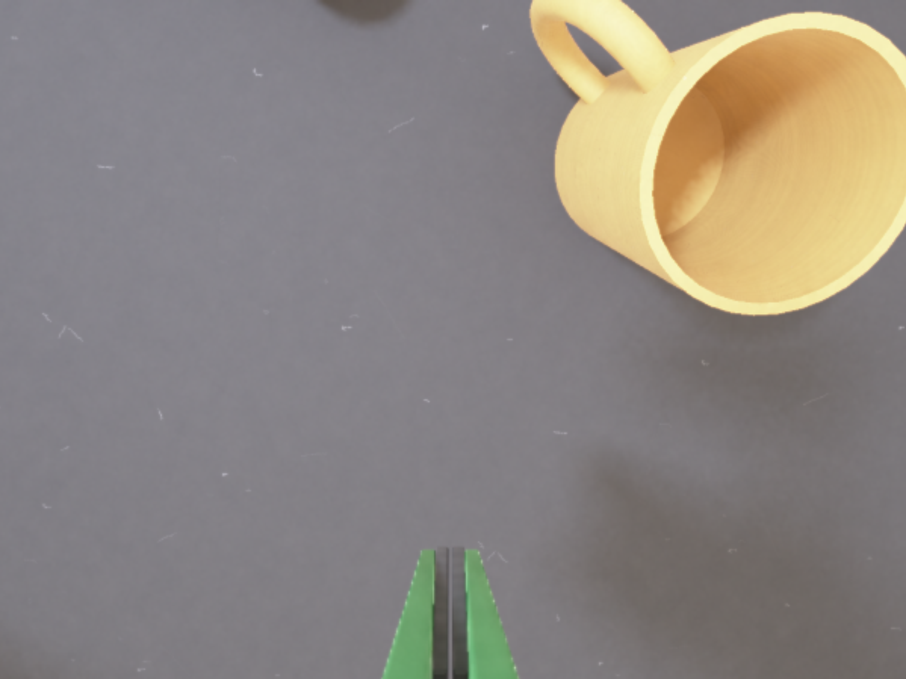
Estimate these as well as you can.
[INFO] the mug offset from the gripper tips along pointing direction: 149 millimetres
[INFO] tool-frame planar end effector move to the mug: 107 millimetres right, 71 millimetres up
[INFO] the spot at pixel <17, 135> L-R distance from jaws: 165 millimetres left
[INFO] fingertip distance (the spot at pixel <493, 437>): 172 millimetres
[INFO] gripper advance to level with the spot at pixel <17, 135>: 156 millimetres
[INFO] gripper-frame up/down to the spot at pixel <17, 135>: 77 millimetres up
